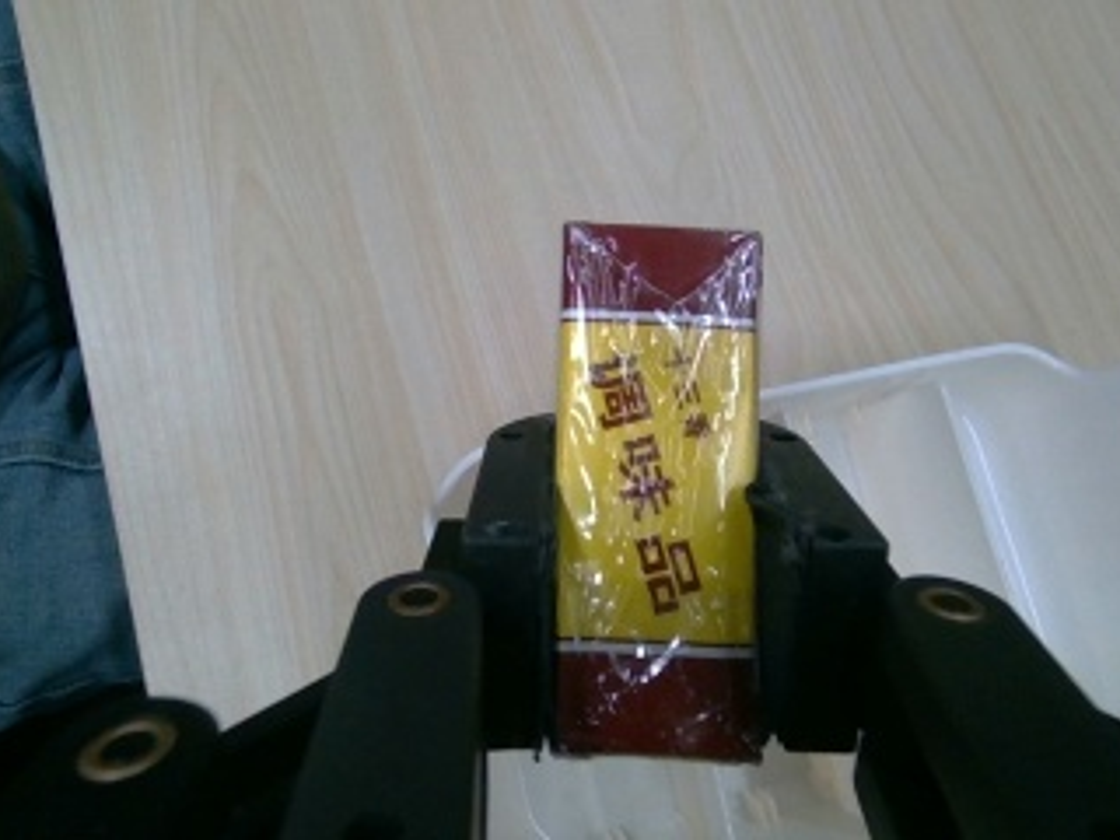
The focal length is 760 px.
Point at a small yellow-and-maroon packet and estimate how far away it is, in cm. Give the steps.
Position in the image: (659, 358)
Edges: (656, 753), (660, 228)
Size in pixels = √((660 - 656)² + (753 - 228)²) = 525 px
Actual size ≈ 6.1 cm
Depth = focal length × actual size / size in pixels = 760 × 6.1 / 525 = 8.8 cm
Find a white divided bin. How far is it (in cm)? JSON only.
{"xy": [1044, 477], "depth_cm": 28.5}
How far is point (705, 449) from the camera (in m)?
0.089
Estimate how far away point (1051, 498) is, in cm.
28.3
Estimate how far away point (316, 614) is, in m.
0.261
